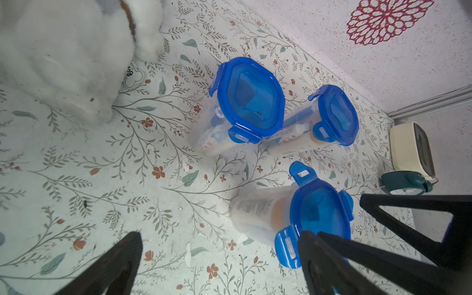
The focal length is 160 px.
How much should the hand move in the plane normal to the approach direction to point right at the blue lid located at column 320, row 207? right 97 millimeters, down 39 millimeters
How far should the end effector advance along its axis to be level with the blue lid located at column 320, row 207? 60 millimeters
